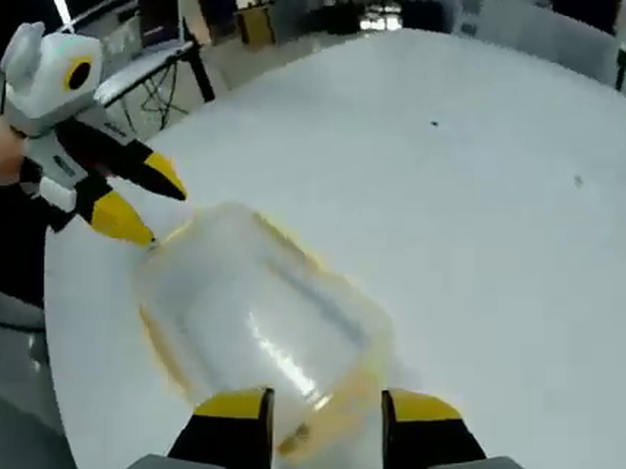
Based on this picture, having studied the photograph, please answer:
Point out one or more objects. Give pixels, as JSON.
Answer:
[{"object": "container", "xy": [259, 323]}]

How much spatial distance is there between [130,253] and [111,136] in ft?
0.594

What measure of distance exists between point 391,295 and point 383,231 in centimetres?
6.8

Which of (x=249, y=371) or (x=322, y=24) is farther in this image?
(x=322, y=24)

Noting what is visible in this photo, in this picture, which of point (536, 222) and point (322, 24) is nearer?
point (536, 222)

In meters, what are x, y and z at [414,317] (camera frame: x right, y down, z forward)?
(0.075, 0.061, 0.215)

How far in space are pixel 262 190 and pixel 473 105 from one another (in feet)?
1.150

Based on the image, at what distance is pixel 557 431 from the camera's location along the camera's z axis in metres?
0.126

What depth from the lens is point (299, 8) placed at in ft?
13.789

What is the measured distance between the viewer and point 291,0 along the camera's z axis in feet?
13.385

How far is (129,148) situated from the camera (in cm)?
21.9

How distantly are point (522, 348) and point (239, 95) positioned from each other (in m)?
0.684

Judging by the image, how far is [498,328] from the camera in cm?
19.2

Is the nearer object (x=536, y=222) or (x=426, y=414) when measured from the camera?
(x=426, y=414)

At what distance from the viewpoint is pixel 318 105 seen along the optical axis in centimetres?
49.3

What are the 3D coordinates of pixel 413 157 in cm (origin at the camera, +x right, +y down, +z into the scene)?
(11.8, -9.3, 34.6)

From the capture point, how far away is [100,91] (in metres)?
0.630

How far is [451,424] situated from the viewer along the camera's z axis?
0.072 metres
